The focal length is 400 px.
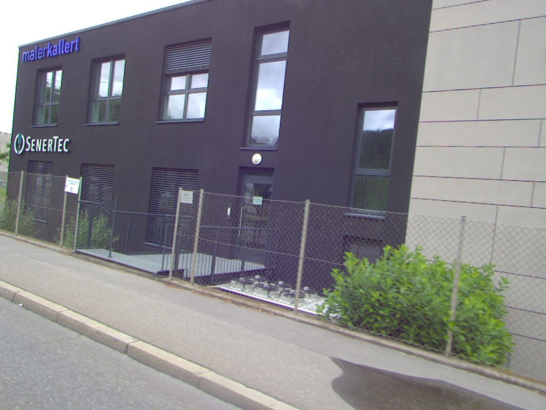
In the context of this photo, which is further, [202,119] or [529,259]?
[202,119]

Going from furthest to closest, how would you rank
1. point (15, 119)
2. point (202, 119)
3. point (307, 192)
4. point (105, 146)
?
point (15, 119), point (105, 146), point (202, 119), point (307, 192)

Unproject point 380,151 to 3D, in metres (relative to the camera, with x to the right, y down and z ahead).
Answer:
(3.09, -1.49, 11.72)

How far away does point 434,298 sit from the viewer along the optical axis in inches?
207

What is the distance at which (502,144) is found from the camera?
7.91 meters

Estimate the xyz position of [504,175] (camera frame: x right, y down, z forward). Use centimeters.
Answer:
(440, -54, 785)

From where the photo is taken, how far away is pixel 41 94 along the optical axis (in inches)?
682

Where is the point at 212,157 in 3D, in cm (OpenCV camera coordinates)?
(-178, -132, 1166)

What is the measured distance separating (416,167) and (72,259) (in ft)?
24.5

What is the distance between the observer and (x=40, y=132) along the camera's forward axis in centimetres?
1676

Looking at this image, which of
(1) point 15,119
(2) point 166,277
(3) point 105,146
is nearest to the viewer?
(2) point 166,277

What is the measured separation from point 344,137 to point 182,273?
4910mm

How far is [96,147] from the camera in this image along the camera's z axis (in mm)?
14577

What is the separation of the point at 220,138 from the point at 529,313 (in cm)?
833

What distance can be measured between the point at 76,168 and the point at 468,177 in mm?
13475

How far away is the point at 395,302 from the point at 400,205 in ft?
13.6

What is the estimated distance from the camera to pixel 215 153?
1159 centimetres

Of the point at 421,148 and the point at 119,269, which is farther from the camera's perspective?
the point at 421,148

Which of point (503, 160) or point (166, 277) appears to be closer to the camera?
point (166, 277)

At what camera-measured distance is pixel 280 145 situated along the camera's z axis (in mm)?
10474

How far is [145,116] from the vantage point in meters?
13.4

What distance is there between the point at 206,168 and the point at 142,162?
2793mm

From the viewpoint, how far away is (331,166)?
31.8 ft
